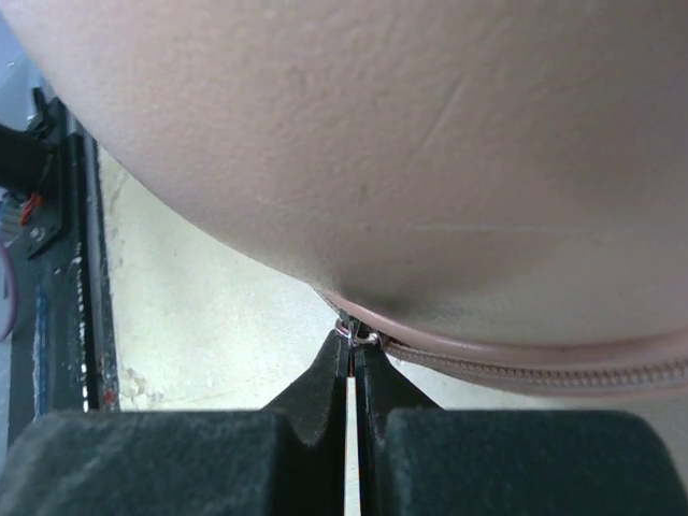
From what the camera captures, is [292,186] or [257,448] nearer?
[257,448]

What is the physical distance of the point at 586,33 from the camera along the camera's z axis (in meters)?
0.053

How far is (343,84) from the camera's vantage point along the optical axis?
2.55 inches

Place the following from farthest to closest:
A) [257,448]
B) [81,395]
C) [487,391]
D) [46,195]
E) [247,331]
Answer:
[46,195], [81,395], [247,331], [487,391], [257,448]

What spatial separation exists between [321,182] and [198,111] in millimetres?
23

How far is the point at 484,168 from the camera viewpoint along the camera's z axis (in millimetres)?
69

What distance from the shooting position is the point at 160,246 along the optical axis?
38.3 cm

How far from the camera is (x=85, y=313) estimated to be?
42.0cm

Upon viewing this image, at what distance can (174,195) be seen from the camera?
101 millimetres

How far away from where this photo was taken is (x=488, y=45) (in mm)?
56

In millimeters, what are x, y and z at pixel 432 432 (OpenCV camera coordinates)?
(6, 13, 33)

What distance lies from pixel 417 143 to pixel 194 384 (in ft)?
0.970

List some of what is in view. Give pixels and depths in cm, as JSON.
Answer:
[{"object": "zip", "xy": [595, 377], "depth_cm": 10.2}]

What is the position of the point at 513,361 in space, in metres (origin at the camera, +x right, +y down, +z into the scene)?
(0.040, 0.025, 0.109)

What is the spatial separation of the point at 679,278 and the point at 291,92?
0.073 meters

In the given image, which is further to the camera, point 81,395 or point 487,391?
point 81,395

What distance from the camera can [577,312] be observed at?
0.092 metres

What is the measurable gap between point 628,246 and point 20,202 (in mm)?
617
